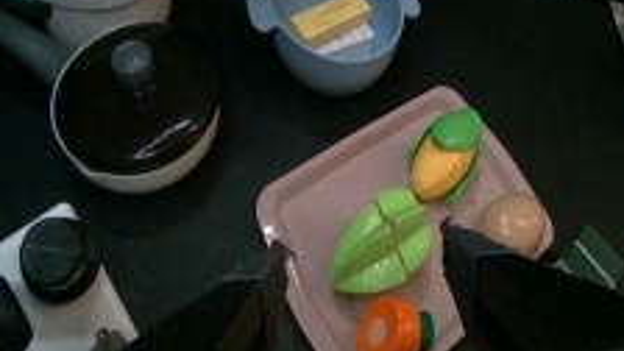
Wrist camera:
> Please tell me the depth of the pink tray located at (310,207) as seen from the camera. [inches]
14.4 inches or so.
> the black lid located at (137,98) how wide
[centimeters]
My estimate is 12.0 centimeters.
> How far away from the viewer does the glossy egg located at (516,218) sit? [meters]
It's about 0.374 meters away.
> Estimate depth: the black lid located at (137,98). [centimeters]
About 33.8 centimeters from the camera.
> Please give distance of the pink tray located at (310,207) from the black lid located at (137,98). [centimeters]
Roughly 15.1 centimeters.
